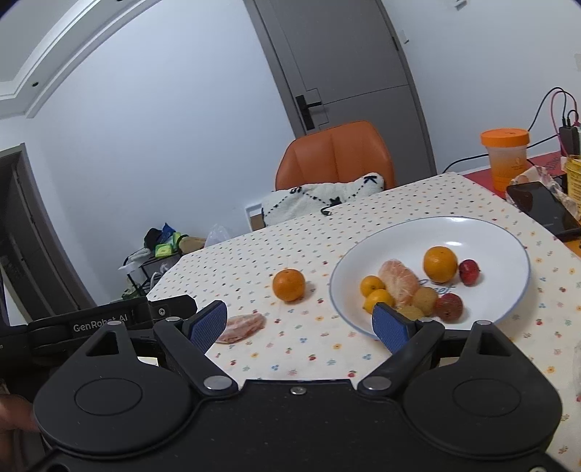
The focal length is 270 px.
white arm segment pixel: not in this picture
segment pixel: column 242, row 326
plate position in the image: column 508, row 239
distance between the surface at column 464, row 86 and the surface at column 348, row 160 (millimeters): 728
